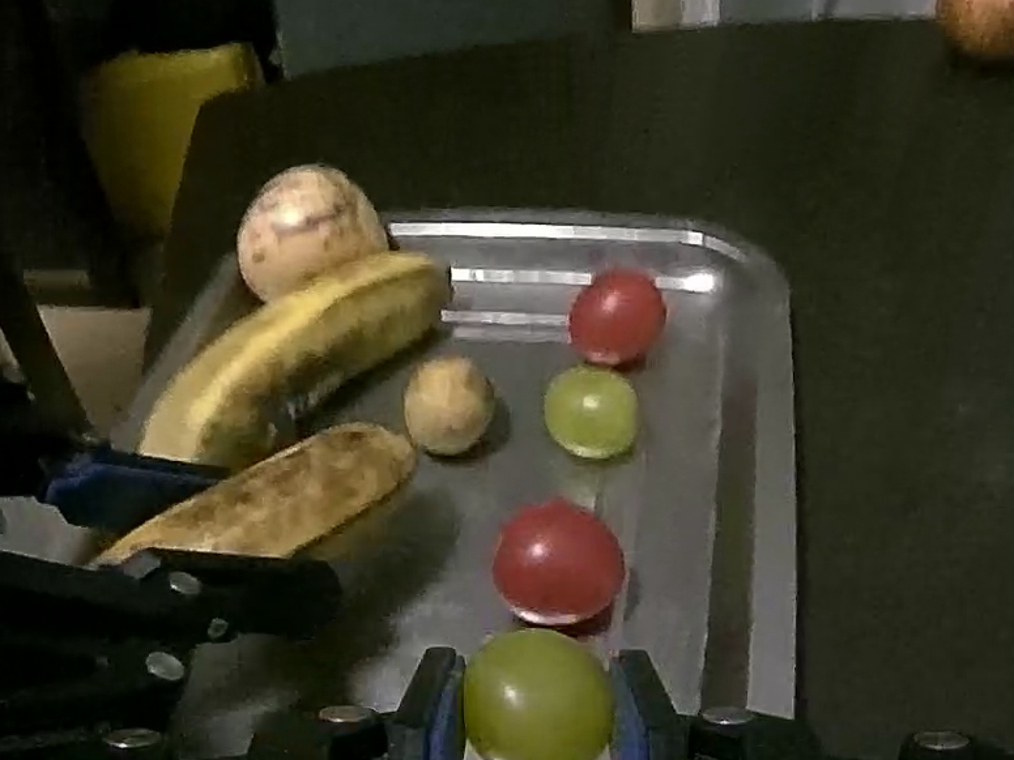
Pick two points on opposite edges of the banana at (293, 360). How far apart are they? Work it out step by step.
Real size ≈ 3.5 cm
Opposite edges: (255, 311), (323, 399)
Size in the image = √((323 - 255)² + (399 - 311)²) = 111 px
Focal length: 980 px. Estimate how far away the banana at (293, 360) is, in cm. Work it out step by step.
Distance from the camera = focal length · real size / size in the image = 980 · 3.5 / 111 = 30.9 cm
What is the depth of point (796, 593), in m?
0.254
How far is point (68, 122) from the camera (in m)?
1.411
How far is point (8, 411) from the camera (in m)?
0.201
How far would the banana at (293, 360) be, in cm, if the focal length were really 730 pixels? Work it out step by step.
Distance from the camera = focal length · real size / size in the image = 730 · 3.5 / 111 = 23.0 cm
